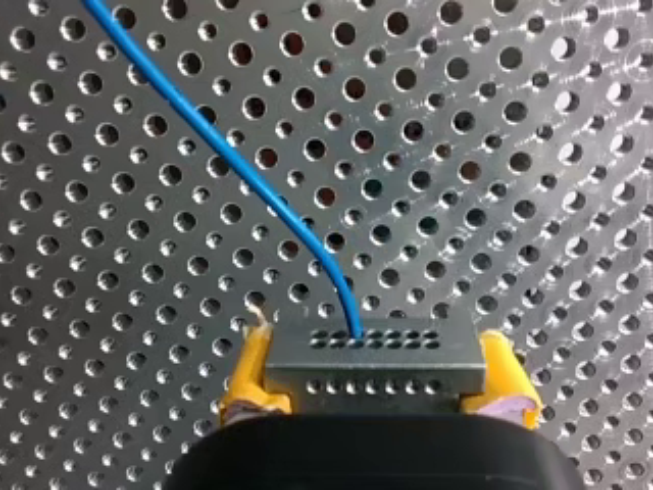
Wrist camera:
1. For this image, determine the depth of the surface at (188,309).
It's roughly 27.7 centimetres from the lens.
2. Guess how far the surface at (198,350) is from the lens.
It's roughly 28.4 centimetres from the lens.
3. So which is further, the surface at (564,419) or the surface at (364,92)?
the surface at (564,419)
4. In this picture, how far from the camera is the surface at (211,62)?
The depth is 24.2 centimetres.
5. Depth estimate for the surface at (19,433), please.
Close to 31.0 centimetres.
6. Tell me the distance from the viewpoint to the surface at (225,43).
The depth is 23.9 centimetres.
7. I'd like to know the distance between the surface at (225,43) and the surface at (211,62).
roughly 0.9 centimetres
